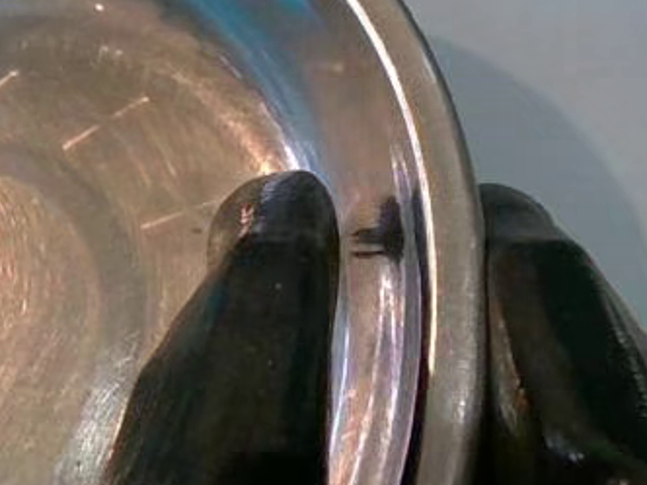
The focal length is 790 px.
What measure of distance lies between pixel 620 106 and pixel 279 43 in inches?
2.22

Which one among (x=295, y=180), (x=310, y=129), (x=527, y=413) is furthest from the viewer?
(x=310, y=129)

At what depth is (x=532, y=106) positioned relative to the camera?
13.1 centimetres

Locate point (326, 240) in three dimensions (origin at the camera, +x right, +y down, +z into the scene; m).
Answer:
(0.000, 0.000, 0.081)

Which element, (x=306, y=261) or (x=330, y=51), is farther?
(x=330, y=51)

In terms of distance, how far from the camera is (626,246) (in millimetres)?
115

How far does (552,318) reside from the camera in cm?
6.8

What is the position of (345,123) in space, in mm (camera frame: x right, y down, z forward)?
(3, -16, 106)

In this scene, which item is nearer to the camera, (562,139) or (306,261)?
(306,261)

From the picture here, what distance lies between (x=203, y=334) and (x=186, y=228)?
5.9 centimetres

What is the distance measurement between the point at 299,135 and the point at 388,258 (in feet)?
0.111

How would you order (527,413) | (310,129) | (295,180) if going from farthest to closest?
1. (310,129)
2. (295,180)
3. (527,413)

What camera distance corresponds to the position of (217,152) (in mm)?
131

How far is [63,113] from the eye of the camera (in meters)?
0.140

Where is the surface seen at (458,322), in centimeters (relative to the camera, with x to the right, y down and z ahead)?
(1.2, 0.7, 7.3)

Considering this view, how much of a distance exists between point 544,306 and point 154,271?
70mm

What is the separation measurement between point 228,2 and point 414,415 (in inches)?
2.92

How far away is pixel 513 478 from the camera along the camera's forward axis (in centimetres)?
6.5

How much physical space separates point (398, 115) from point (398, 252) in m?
0.016

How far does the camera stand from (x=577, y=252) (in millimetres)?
74

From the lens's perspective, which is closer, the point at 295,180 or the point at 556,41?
the point at 295,180

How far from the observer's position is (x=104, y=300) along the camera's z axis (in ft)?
0.403

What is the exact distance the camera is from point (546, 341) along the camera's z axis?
66 millimetres
